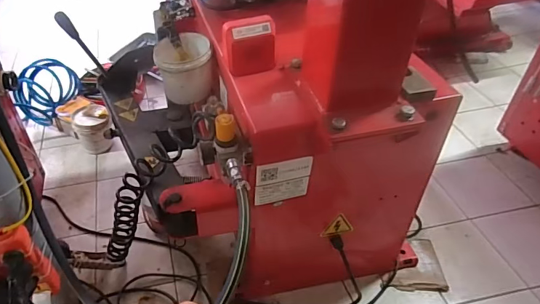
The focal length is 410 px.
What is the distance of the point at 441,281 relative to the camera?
1.115 metres

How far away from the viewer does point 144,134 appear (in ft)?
3.048

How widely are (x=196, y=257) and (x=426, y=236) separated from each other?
24.73 inches

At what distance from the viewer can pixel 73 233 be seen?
1.139 metres

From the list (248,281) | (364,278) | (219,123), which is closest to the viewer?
(219,123)

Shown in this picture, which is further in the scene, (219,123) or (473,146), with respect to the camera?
(473,146)

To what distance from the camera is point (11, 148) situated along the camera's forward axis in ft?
2.021

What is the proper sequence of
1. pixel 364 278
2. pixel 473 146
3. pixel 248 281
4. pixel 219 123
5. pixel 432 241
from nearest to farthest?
pixel 219 123 < pixel 248 281 < pixel 364 278 < pixel 432 241 < pixel 473 146

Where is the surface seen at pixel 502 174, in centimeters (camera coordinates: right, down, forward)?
(70.7, 6.4, 144.1)

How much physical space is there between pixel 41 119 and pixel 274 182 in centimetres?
122.6

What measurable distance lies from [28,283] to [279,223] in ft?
1.652

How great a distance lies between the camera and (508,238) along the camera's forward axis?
1.232 m

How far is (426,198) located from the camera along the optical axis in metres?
1.294

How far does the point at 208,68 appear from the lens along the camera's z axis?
0.901 metres

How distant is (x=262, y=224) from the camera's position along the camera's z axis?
85.5cm

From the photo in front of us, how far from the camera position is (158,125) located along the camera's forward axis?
0.957 metres

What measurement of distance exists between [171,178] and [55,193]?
65.7cm

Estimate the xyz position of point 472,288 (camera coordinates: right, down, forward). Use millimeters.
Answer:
(468, 322, 1103)

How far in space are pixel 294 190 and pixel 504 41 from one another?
1723 millimetres

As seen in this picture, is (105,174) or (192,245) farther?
(105,174)

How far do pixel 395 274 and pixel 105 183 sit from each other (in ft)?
2.910

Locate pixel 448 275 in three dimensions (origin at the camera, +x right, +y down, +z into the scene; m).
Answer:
(0.427, 0.302, 1.131)

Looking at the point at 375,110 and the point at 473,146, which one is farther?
the point at 473,146
